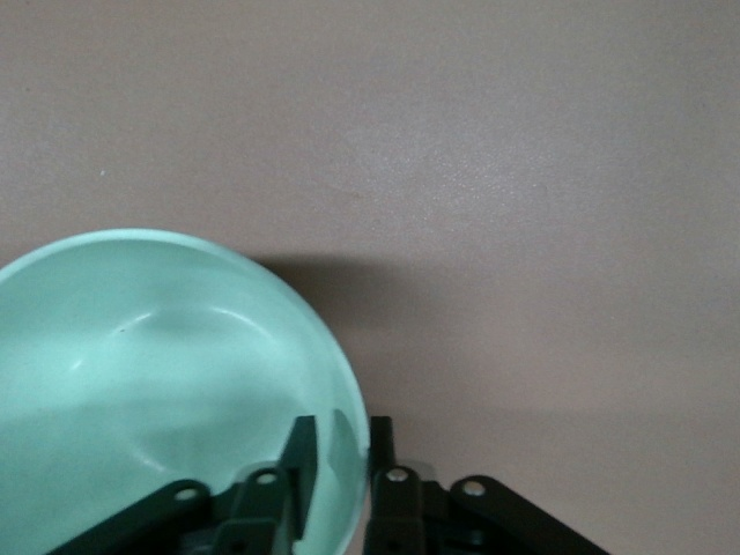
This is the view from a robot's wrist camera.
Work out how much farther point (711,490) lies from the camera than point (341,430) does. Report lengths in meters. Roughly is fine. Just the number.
0.03
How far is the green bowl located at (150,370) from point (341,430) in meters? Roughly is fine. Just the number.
0.08
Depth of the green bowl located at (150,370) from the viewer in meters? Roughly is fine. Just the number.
0.17
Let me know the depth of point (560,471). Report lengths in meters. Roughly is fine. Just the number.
0.18
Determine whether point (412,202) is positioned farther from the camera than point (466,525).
yes
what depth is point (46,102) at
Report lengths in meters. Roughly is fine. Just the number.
0.17
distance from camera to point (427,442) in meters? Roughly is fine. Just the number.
0.18
